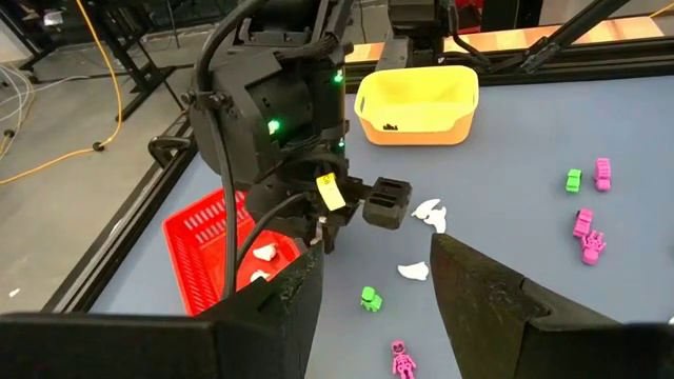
The forward distance from the fingertips along the gripper's pointing direction to the pink skeleton seen at (403, 363) is 12.2 centimetres.
The yellow bin seen at (415, 105) lies ahead of the gripper tips, along the gripper axis, by 43.1 centimetres.
I need to move sideways to line up with the pink skeleton seen at (403, 363), and the move is 4.3 centimetres to the right.
To center the yellow bin seen at (415, 105) on the tool axis, the gripper moves 10.2 centimetres to the right and 0.4 centimetres up.
Seen from the wrist camera, the pink skeleton seen at (403, 363) sits off the gripper axis vertically, at 17.6 centimetres down.
